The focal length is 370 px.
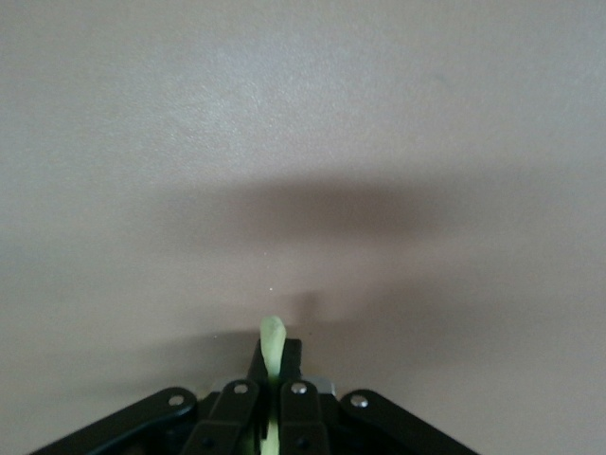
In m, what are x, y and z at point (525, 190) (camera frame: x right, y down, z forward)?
(0.094, -0.017, 0.156)

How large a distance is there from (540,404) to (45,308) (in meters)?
0.24

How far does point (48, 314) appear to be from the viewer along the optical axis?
0.17m

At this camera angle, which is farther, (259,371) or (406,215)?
(406,215)

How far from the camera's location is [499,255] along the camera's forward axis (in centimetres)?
16.1

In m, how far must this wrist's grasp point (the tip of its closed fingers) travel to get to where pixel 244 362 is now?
0.02

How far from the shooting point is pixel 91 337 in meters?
0.17

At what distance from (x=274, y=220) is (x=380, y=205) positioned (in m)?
0.05

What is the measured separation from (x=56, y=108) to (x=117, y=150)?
31 millimetres

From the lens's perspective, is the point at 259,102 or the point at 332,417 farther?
the point at 259,102

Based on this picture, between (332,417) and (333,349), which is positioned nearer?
(332,417)

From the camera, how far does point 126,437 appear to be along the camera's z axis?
0.310 ft

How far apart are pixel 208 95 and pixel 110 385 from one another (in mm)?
146

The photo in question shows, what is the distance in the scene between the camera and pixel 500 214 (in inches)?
6.22

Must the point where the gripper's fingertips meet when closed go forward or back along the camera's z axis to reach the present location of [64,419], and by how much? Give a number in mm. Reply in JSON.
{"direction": "forward", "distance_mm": 19}

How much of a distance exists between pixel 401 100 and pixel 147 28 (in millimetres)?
108

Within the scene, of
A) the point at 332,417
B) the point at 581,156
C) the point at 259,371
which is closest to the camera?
the point at 332,417

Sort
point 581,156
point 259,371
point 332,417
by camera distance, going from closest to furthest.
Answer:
point 332,417 < point 259,371 < point 581,156

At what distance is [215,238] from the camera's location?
163 mm

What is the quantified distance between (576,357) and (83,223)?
0.23 meters

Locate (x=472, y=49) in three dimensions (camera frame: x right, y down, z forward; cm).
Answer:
(6.7, -7.2, 14.6)

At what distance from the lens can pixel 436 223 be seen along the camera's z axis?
0.16 metres

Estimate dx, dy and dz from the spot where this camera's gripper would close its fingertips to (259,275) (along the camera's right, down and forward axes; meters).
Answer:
(-0.010, -0.039, 0.002)

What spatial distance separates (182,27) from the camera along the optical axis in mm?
148

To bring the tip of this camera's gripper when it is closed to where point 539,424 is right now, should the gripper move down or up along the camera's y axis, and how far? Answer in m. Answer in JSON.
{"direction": "down", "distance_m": 0.035}

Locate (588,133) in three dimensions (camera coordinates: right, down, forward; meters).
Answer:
(0.118, -0.040, 0.151)

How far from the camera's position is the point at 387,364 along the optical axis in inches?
6.78
